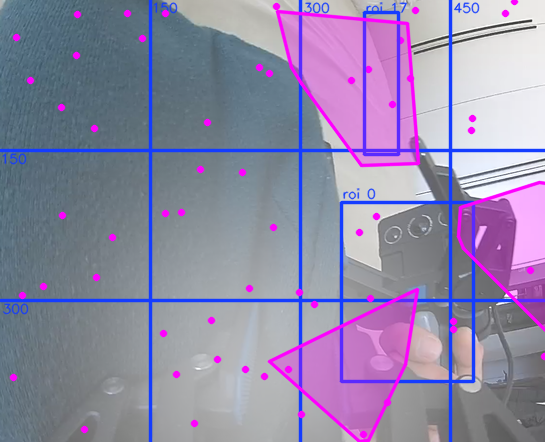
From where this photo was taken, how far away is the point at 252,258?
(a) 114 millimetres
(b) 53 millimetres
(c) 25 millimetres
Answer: a
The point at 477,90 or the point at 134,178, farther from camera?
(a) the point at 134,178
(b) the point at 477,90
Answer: b
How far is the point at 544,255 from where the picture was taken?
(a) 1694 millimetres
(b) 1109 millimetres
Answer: b
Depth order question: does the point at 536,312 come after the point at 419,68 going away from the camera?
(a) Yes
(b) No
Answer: a
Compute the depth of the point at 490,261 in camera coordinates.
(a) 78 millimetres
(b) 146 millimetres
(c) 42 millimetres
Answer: b
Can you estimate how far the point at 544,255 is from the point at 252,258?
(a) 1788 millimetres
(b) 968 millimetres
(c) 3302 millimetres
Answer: a
